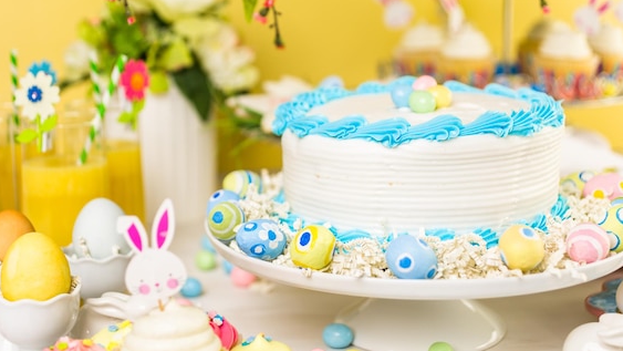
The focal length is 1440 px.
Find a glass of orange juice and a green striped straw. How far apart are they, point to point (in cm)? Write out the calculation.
Glass of orange juice: at (63, 176), depth ≈ 130.8 cm
Green striped straw: at (102, 109), depth ≈ 131.0 cm
Gap in the image plane ≈ 7.0 cm
Depth gap = 131.0 - 130.8 = 0.2 cm
Distance = √(gap in the image plane² + depth gap²) = √(7.0² + 0.2²) = 7.0 cm
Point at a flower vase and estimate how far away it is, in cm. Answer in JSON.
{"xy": [177, 156], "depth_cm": 153.8}
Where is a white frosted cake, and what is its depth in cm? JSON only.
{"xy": [419, 159], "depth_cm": 111.6}
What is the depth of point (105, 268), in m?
1.201
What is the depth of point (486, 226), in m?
1.131
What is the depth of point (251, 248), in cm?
111.6
